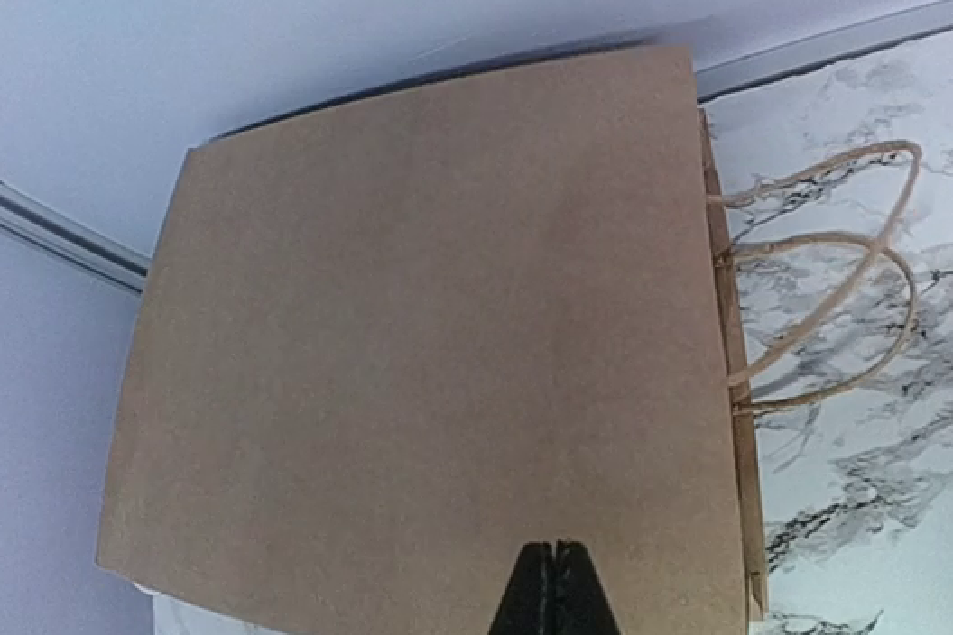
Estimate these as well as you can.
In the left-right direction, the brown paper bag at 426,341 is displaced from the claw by 4.7 cm left.
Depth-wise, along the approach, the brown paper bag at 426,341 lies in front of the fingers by 12.5 cm.
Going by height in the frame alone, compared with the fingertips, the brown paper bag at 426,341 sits higher.
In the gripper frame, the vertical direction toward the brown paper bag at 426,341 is down.
